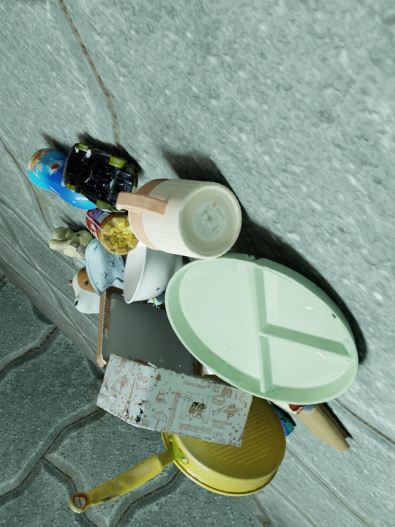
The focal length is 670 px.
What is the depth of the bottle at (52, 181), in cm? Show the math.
Edges: (27, 168), (96, 206)
Real size: about 11.8 cm
Size in pixels = sqrt((96 - 27)^2 + (206 - 168)^2) = 79 px
Depth = focal length * real size / size in pixels = 670 * 11.8 / 79 = 100.1 cm
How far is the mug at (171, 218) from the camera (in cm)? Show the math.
Edges: (116, 205), (242, 216)
Real size: about 13.4 cm
Size in pixels = sqrt((242 - 116)^2 + (216 - 205)^2) = 126 px
Depth = focal length * real size / size in pixels = 670 * 13.4 / 126 = 71.3 cm
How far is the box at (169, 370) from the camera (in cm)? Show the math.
Edges: (97, 343), (250, 411)
Real size: about 23.7 cm
Size in pixels = sqrt((250 - 97)^2 + (411 - 343)^2) = 167 px
Depth = focal length * real size / size in pixels = 670 * 23.7 / 167 = 95.1 cm
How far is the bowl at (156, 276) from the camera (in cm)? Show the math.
Edges: (125, 265), (182, 265)
Real size: about 8.2 cm
Size in pixels = 182 - 125 = 57 px
Depth = focal length * real size / size in pixels = 670 * 8.2 / 57 = 96.4 cm
